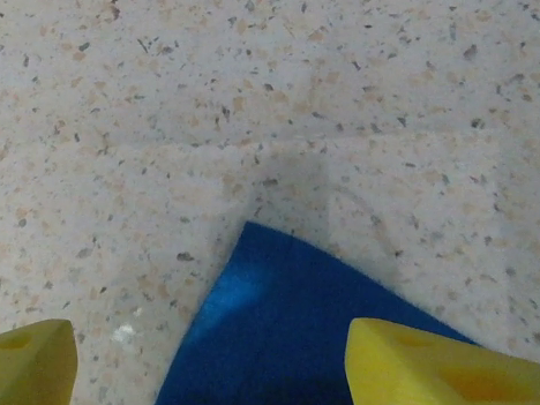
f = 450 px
Per the end effector's camera, does it need to go up or down to point at the blue fabric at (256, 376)?

Move down in the image.

quick check: the blue fabric left or right of the tool tip

Right.

Along the tool's pointing axis, how far past the tip is the blue fabric? I need it in millimetres.

Roughly 14 mm ahead of the tips.

